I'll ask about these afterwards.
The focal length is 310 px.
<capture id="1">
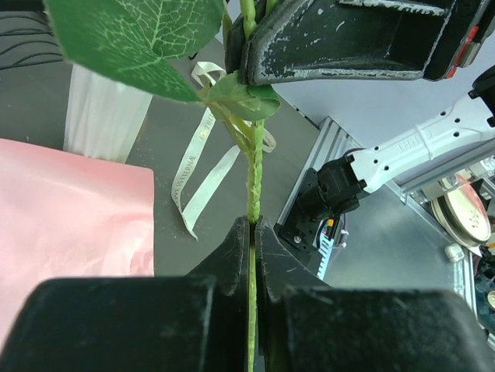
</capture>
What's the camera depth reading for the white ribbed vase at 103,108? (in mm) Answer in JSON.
{"value_mm": 305}
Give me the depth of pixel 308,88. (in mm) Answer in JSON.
{"value_mm": 776}
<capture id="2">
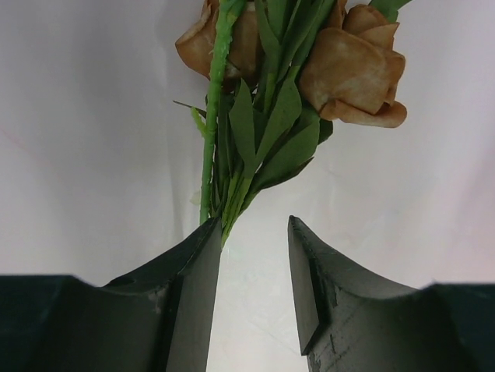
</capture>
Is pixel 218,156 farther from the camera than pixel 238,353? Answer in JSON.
{"value": false}
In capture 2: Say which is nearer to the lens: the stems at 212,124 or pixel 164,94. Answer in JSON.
{"value": "stems at 212,124"}
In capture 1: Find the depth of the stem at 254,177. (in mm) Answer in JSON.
{"value_mm": 123}
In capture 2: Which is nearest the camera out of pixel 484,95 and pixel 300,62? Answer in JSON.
{"value": "pixel 300,62"}
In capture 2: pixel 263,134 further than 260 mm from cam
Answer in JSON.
{"value": false}
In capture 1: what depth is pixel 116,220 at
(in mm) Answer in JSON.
{"value_mm": 420}
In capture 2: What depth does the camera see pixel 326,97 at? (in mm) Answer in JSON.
{"value_mm": 111}
